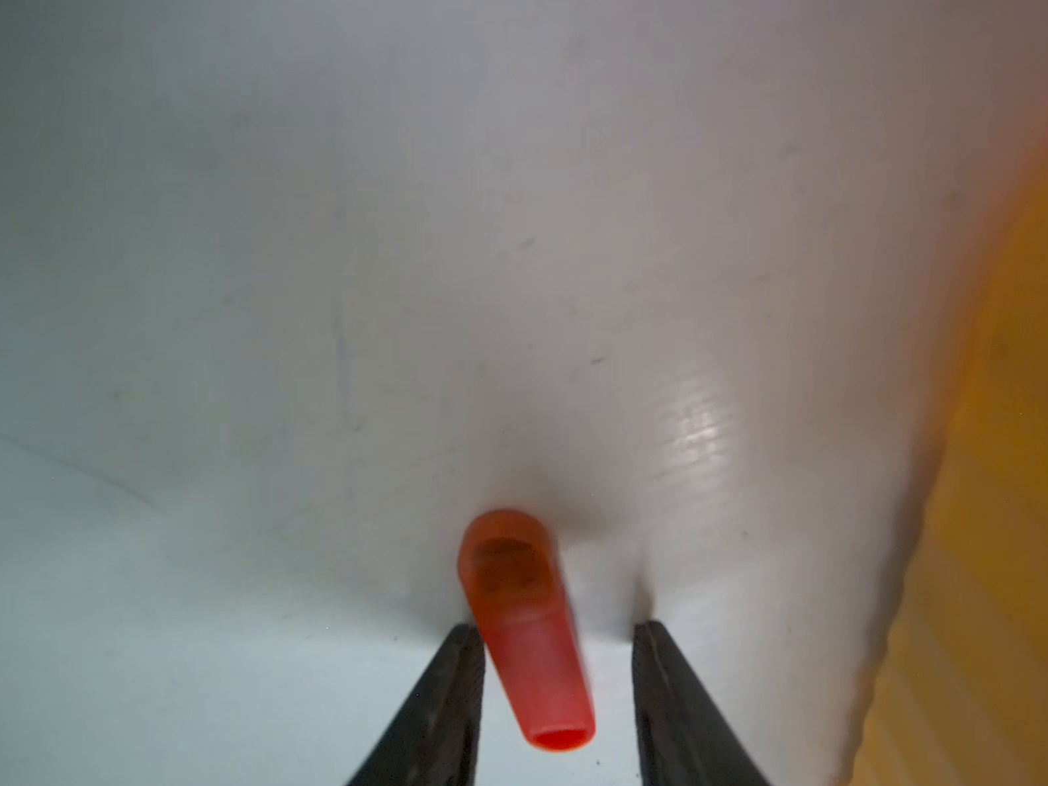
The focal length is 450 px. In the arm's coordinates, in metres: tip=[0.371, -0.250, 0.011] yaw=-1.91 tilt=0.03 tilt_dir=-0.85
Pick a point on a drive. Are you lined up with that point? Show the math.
Drive: pixel (524, 631)
Where the gripper would land: (564, 644)
Gap right in the picture ~ -0.008 m
Gap up in the picture ~ 0.012 m
Picture right, in the arm's axes = (cos(yaw), sin(yaw)) = (cos(-1.91), sin(-1.91)) = (-0.333, -0.943)
Picture up, in the arm's axes = (-sin(yaw), cos(yaw)) = (0.943, -0.333)
Move = gap right * picture right + gap up * picture up = -0.008 * (-0.333, -0.943) + 0.012 * (0.943, -0.333) = (0.014, 0.004) m
Goal = tip + move = (0.371, -0.250) + (0.014, 0.004) = (0.385, -0.246) m
Distance to move = sqrt(0.014**2 + 0.004**2) = 0.015 m
Lined up (within 0.02 m)? 0.015 < 0.02, so yes
